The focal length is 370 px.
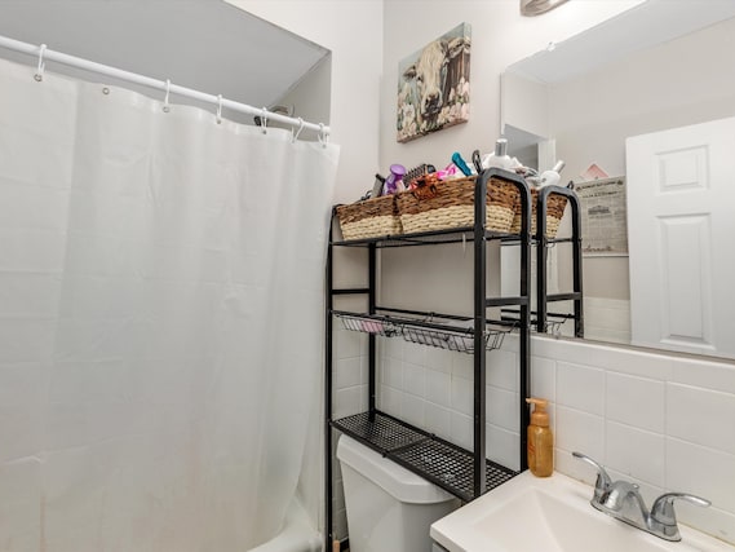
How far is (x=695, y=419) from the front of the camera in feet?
2.48

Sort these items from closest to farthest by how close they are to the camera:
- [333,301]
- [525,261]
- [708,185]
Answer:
1. [708,185]
2. [525,261]
3. [333,301]

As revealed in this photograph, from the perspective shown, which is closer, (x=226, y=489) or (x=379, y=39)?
(x=226, y=489)

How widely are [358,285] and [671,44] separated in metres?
1.11

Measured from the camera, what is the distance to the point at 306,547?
1.26 m

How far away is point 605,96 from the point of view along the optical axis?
0.91 m

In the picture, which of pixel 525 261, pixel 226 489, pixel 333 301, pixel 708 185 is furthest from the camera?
pixel 333 301

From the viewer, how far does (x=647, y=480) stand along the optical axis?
32.1 inches

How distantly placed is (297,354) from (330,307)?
218 millimetres

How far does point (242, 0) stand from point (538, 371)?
4.83 ft

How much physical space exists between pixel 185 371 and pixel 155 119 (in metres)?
0.72

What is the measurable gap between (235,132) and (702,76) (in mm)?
1148

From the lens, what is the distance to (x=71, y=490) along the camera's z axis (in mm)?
951

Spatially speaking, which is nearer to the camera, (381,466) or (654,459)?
(654,459)

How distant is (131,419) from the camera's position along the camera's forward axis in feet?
3.35

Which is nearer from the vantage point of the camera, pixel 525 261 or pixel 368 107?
pixel 525 261

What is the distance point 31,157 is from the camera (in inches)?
34.4

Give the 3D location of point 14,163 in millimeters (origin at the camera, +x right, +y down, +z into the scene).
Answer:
(-830, -264, 857)

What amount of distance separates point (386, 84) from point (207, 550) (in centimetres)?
177

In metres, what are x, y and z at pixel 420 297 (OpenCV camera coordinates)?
(0.19, 0.08, 1.37)

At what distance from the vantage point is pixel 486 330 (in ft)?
3.09

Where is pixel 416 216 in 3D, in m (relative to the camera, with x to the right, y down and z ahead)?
(0.14, -0.17, 1.04)

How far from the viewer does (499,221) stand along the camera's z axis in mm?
912
